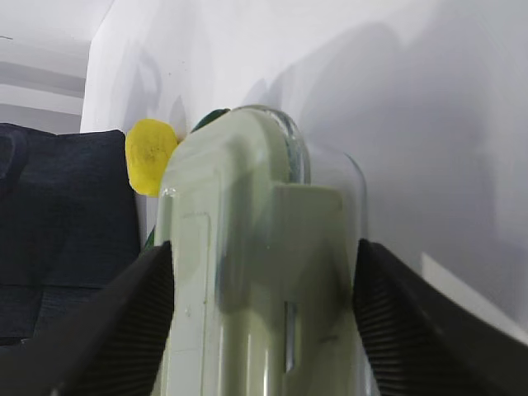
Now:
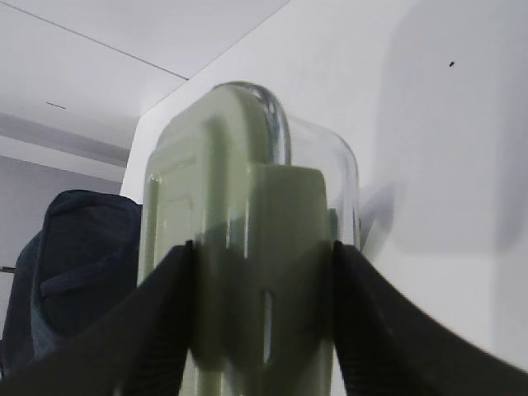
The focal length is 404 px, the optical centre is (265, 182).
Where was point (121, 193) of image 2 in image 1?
[82, 129]
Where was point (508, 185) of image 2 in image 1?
[396, 50]
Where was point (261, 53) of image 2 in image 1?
out of view
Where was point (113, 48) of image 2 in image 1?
out of view
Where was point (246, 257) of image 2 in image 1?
moved
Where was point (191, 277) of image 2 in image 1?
on the gripper
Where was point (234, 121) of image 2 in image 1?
moved
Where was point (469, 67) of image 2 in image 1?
out of view
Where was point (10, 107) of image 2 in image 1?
out of view
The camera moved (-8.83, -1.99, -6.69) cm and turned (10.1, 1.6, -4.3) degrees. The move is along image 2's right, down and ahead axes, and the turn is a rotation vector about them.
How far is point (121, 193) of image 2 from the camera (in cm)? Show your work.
Match in image 1: (82, 129)
Lens distortion: small
Corrected for the turn = (82, 129) rotated by (-10.1, -1.6, 4.3) degrees = (72, 186)
Parallax in x = 72 - 121 = -49 px
Pixels from centre = 72 - 265 = -193 px
Depth = (focal length * move right - pixels from centre * move ahead) / parallax = (404 * (-8.83) - (-193) * (-6.69)) / (-49) = (-3567.32 - 1291.17) / (-49) = -4858.49 / (-49) = 99.2 cm
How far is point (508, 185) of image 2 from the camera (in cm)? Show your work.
Match in image 1: (396, 50)
Lens distortion: small
Corrected for the turn = (396, 50) rotated by (-10.1, -1.6, 4.3) degrees = (385, 135)
Parallax in x = 385 - 508 = -123 px
Pixels from centre = 385 - 265 = 120 px
Depth = (focal length * move right - pixels from centre * move ahead) / parallax = (404 * (-8.83) - 120 * (-6.69)) / (-123) = (-3567.32 - (-802.8)) / (-123) = -2764.52 / (-123) = 22.5 cm
